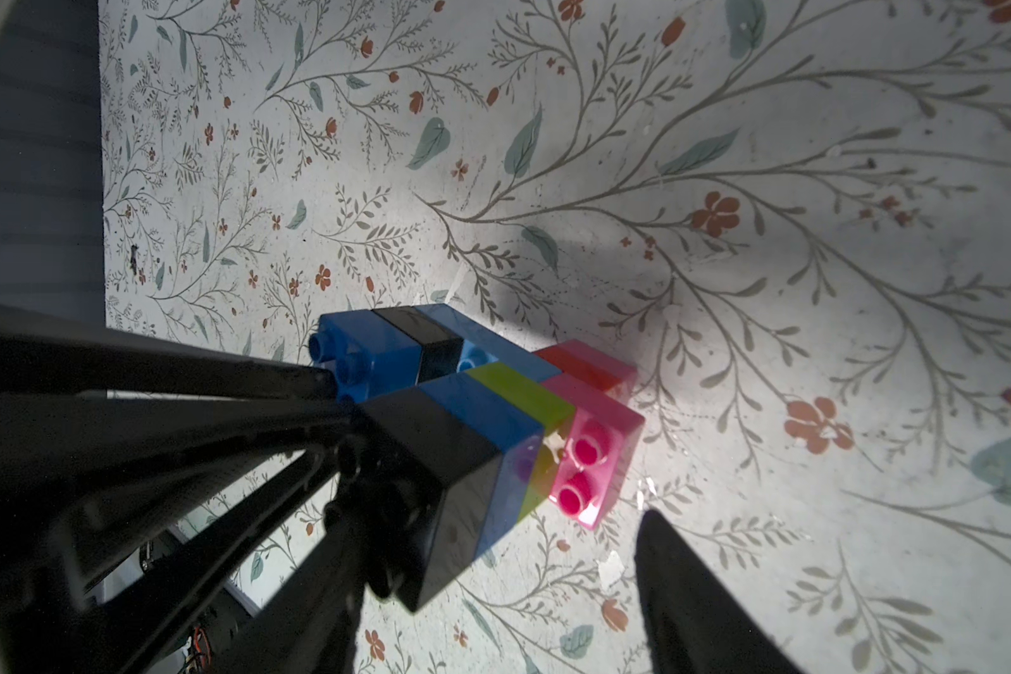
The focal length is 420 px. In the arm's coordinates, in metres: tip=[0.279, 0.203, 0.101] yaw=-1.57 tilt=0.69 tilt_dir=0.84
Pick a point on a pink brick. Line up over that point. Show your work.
Pink brick: at (589, 443)
Going straight down, the gripper lands at: (574, 472)
Gap right in the image ≈ 0.004 m
Gap up in the image ≈ 0.009 m
Image right, in the arm's axes = (cos(yaw), sin(yaw)) = (cos(-1.57), sin(-1.57)) = (0.001, -1.000)
Image up, in the arm's axes = (-sin(yaw), cos(yaw)) = (1.000, 0.001)
Move = gap right * image right + gap up * image up = 0.004 * (0.001, -1.000) + 0.009 * (1.000, 0.001) = (0.009, -0.004) m
Goal = tip + move = (0.279, 0.203) + (0.009, -0.004) = (0.288, 0.199) m
Length of the move = sqrt(0.009^2 + (-0.004)^2) = 0.010 m
Lined up before the move (within 0.02 m)? 0.010 < 0.02, so yes
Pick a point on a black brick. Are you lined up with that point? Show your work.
Black brick: at (446, 490)
Going straight down, the gripper lands at: (574, 472)
Gap right in the image ≈ -0.005 m
Gap up in the image ≈ 0.015 m (as if seen from straight overhead; perspective puts the point's pixel below the landing spot)
Image right, in the arm's axes = (cos(yaw), sin(yaw)) = (cos(-1.57), sin(-1.57)) = (0.001, -1.000)
Image up, in the arm's axes = (-sin(yaw), cos(yaw)) = (1.000, 0.001)
Move = gap right * image right + gap up * image up = -0.005 * (0.001, -1.000) + 0.015 * (1.000, 0.001) = (0.015, 0.005) m
Goal = tip + move = (0.279, 0.203) + (0.015, 0.005) = (0.294, 0.208) m
Length of the move = sqrt(0.015^2 + 0.005^2) = 0.016 m
Lined up (within 0.02 m)? 0.016 < 0.02, so yes
